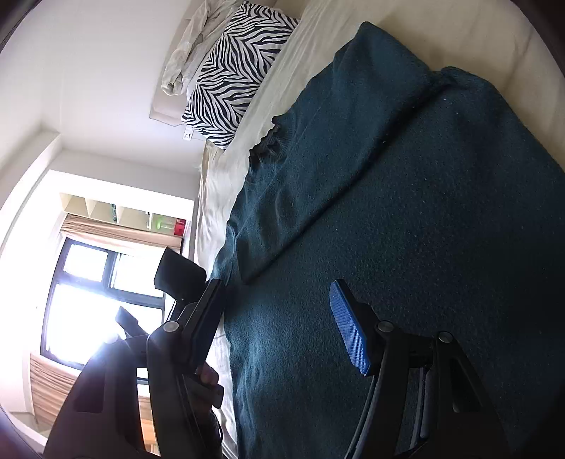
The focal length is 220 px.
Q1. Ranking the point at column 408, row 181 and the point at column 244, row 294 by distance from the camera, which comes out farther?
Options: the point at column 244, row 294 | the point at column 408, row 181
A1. the point at column 244, row 294

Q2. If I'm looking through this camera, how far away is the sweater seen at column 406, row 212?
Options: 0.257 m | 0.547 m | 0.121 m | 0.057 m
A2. 0.121 m

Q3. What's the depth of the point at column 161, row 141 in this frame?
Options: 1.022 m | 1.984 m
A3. 1.984 m

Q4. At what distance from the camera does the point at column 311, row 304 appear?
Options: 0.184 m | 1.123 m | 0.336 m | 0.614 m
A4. 0.184 m

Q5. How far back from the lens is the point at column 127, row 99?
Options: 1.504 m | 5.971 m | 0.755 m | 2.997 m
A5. 1.504 m

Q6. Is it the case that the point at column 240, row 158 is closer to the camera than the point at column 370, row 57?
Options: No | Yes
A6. No

